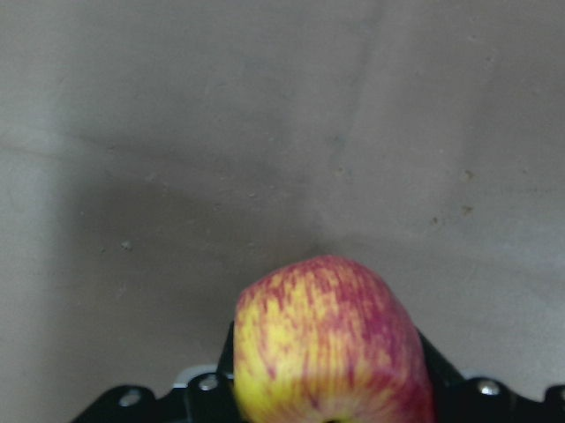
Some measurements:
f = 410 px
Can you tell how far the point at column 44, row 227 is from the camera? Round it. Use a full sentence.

The image puts the point at column 44, row 227 at a depth of 6 in.

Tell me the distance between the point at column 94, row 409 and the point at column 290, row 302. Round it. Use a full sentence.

distance from the point at column 94, row 409 to the point at column 290, row 302 is roughly 2 in

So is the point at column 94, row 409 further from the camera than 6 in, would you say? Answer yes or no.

no

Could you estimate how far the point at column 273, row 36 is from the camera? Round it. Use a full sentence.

From where the picture was taken, the point at column 273, row 36 is about 6 in away.

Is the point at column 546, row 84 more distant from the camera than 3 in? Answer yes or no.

yes

